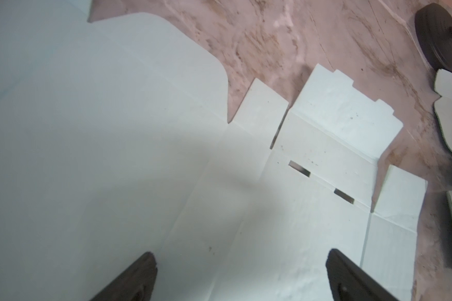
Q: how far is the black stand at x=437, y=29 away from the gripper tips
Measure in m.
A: 0.438 metres
